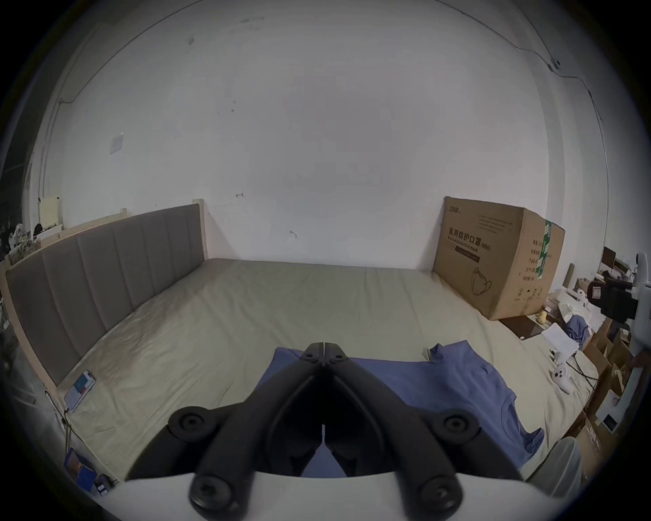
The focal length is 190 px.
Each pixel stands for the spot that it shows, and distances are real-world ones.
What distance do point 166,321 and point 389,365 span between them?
72.2 cm

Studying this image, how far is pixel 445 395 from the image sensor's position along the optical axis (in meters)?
0.329

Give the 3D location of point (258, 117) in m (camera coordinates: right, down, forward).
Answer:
(-0.390, -0.831, 0.869)

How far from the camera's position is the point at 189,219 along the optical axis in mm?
888

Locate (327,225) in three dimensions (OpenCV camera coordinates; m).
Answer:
(0.011, -0.207, 1.096)

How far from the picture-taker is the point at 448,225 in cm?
102.2

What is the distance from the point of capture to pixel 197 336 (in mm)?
467

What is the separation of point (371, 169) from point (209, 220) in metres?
1.027

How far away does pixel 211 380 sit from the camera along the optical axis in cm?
34.4

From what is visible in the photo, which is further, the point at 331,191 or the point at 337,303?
the point at 331,191

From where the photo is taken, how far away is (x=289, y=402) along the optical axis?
60 millimetres

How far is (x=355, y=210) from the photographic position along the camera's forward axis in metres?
1.070

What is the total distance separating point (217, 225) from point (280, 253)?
1.478 ft

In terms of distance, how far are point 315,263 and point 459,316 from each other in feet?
2.727

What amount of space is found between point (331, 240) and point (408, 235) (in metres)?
0.481

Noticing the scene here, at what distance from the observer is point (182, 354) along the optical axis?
0.388 metres

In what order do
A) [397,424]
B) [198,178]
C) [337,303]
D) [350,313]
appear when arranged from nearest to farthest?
[397,424]
[350,313]
[337,303]
[198,178]

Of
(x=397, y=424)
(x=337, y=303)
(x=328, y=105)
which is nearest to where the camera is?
(x=397, y=424)

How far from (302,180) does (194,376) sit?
3.298ft

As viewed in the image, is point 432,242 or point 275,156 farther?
point 432,242

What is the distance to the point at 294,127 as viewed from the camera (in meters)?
0.902

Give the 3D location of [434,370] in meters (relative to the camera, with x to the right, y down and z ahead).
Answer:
(0.289, 0.291, 0.406)

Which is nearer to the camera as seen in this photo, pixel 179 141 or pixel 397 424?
pixel 397 424
